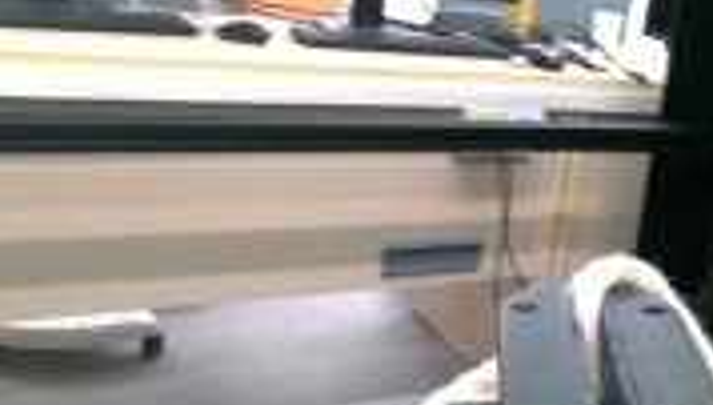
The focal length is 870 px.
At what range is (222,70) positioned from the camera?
4.693 feet

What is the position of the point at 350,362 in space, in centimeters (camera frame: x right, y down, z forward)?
(-1.0, 38.4, 207.8)

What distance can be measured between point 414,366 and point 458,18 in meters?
0.822

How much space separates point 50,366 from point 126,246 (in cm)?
64.4

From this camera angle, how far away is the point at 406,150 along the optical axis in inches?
48.31

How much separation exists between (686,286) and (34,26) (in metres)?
1.260

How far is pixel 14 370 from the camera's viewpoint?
6.438ft

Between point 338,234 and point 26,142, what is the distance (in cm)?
67.6

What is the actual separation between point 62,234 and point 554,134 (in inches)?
30.99

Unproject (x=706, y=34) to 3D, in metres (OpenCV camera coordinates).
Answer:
(0.625, -0.302, 1.516)

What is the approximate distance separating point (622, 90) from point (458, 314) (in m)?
0.732

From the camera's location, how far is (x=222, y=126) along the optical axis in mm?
1134

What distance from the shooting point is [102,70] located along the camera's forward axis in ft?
4.427

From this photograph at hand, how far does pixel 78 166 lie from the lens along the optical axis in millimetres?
1431

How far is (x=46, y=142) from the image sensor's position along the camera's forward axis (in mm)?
1065

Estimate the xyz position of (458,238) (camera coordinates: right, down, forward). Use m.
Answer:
(0.206, 0.072, 1.724)

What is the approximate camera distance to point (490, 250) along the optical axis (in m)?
1.761

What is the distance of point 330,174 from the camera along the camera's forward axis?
5.200ft
